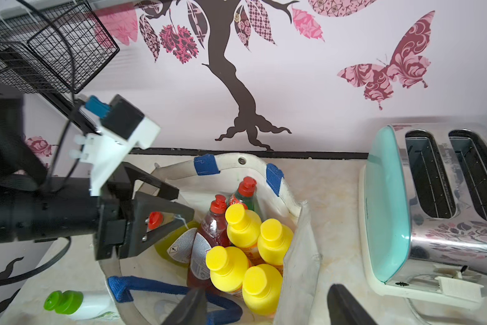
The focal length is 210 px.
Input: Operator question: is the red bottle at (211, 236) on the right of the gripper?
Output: No.
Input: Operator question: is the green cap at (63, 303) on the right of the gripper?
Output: No.
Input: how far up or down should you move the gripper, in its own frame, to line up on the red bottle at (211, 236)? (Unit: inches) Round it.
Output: down: 7
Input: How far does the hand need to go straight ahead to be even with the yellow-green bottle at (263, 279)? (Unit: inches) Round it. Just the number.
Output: 4
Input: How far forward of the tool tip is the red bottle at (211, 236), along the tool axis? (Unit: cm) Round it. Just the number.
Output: 25
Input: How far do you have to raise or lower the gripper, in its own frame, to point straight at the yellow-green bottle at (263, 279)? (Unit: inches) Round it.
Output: down: 4
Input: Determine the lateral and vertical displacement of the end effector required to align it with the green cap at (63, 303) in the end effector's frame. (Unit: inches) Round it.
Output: left: 12, down: 8
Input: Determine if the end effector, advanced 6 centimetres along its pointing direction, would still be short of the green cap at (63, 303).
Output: Yes.
